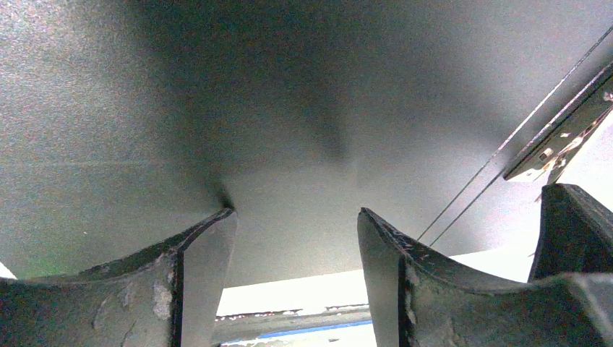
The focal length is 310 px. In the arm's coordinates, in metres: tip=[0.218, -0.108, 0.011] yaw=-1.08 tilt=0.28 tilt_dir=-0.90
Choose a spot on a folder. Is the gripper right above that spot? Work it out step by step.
Folder: pixel (289, 108)
Where the gripper would land: (289, 199)
Gap right in the picture: about 0.002 m
Gap up in the picture: about 0.056 m
Picture right, in the arm's axes = (cos(yaw), sin(yaw)) = (cos(-1.08), sin(-1.08)) = (0.471, -0.882)
Picture up, in the arm's axes = (-sin(yaw), cos(yaw)) = (0.882, 0.471)
Move = gap right * picture right + gap up * picture up = 0.002 * (0.471, -0.882) + 0.056 * (0.882, 0.471) = (0.050, 0.025) m
Target = tip + move = (0.218, -0.108) + (0.050, 0.025) = (0.268, -0.083) m
Length of the move = sqrt(0.050^2 + 0.025^2) = 0.056 m
Lined up (within 0.02 m)? 0.056 >= 0.02, so no
